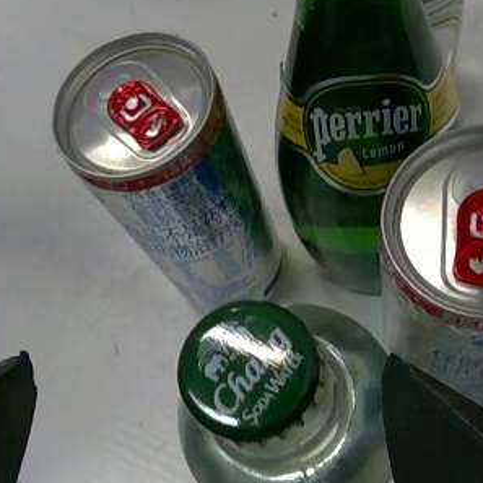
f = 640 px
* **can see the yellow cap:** no
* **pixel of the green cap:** (256,374)
